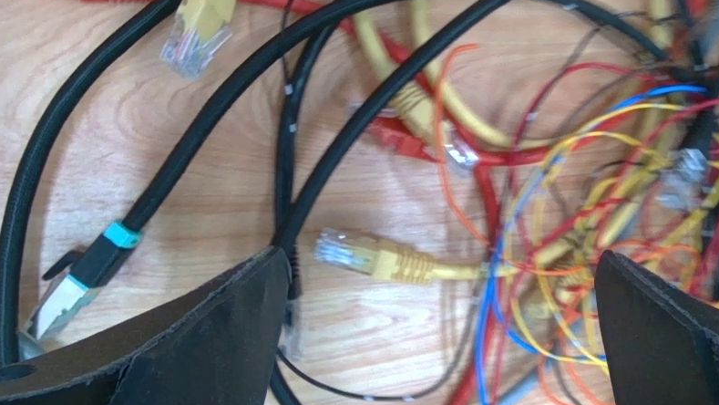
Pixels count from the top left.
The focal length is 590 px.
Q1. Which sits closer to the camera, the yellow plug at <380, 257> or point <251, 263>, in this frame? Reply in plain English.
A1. The nearer one is point <251, 263>.

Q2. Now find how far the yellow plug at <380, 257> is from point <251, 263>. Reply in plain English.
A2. About 9.1cm.

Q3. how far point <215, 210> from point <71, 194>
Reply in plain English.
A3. My estimate is 4.4cm.

